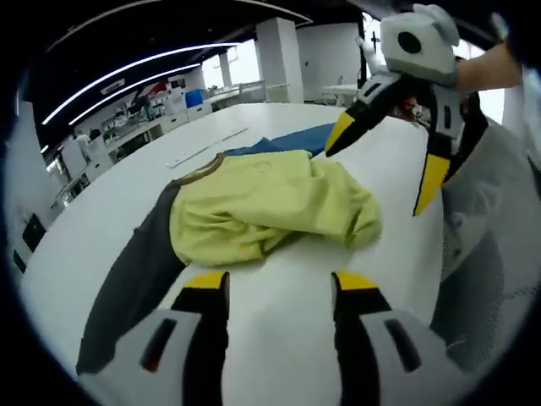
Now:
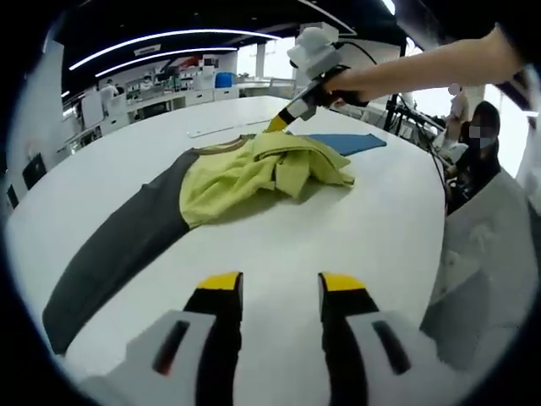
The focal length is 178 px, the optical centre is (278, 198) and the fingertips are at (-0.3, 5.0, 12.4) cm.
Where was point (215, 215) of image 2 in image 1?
[207, 246]
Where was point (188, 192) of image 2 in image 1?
[176, 228]
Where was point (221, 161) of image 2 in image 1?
[203, 186]
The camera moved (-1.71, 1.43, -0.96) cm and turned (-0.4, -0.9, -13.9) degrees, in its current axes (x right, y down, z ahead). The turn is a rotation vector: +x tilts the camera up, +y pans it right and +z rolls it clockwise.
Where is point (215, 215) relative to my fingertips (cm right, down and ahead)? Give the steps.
Match in image 1: (207, 246)
Lens distortion: too large to triangulate
Estimated depth: about 19.8 cm
Right of the camera: about -7.4 cm
Down from the camera: about 2.0 cm
Offset = (right, down, depth) - fingertips = (-7.4, 2.0, 19.8) - (-0.3, 5.0, 12.4) = (-7.1, -3.0, 7.4) cm
If I closed now, would that point be between the fingertips? no
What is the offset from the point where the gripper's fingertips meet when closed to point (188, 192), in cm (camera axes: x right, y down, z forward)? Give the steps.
Match in image 1: (176, 228)
Lens distortion: too large to triangulate
Estimated depth: about 23.1 cm
Right of the camera: about -12.9 cm
Down from the camera: about -0.8 cm
Offset = (right, down, depth) - fingertips = (-12.9, -0.8, 23.1) - (-0.3, 5.0, 12.4) = (-12.6, -5.8, 10.7) cm
If I closed now, would that point be between the fingertips? no
